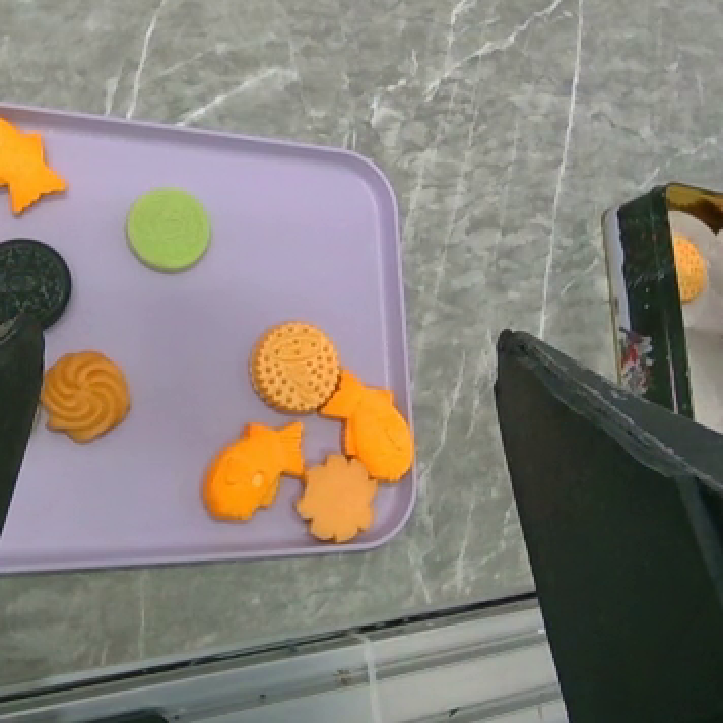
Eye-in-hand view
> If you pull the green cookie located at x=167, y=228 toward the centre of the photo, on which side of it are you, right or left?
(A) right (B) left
A
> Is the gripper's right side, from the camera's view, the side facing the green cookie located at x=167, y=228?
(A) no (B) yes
A
